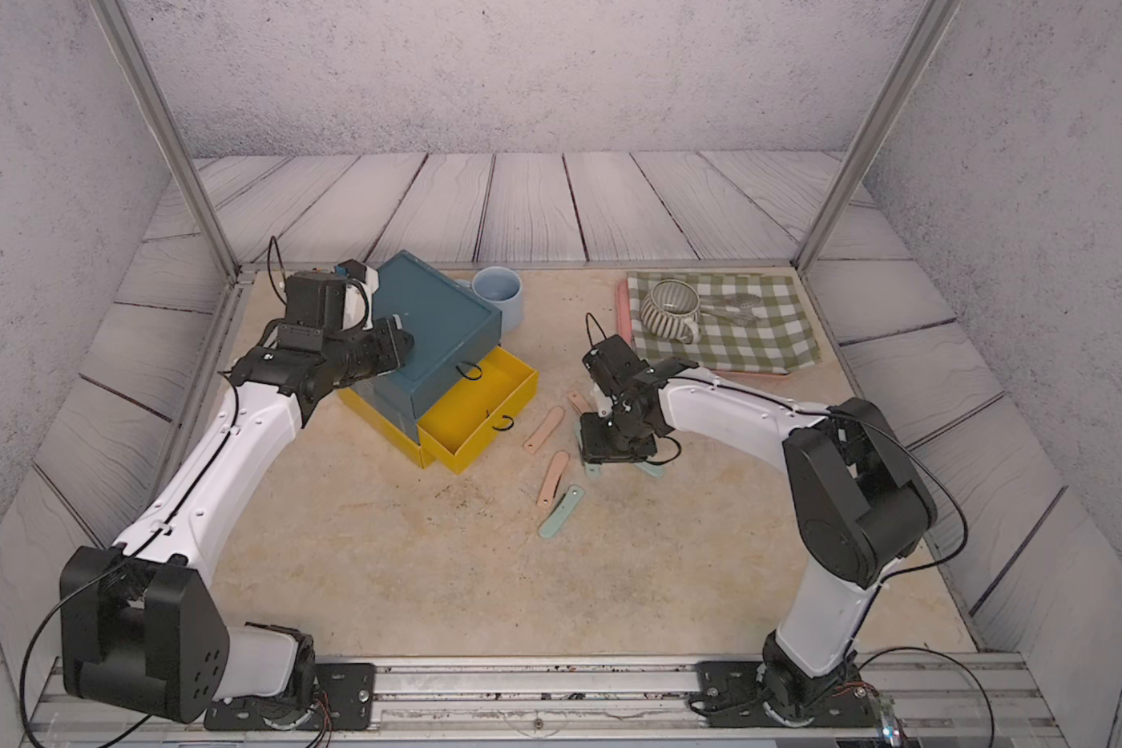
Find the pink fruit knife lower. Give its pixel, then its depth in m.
(557, 466), 0.941 m
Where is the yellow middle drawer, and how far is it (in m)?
(482, 414), 0.850 m
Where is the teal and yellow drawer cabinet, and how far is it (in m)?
(458, 386), 0.874 m
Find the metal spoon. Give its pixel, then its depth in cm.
(744, 309), 115.3 cm
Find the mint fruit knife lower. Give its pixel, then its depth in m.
(576, 494), 0.915 m
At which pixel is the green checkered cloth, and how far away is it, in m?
(751, 321), 1.112 m
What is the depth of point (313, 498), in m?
0.920
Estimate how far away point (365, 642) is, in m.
0.794
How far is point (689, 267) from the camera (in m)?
1.249
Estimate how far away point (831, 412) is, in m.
0.530
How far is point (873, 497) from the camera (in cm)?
50.6
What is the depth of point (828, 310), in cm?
120.9
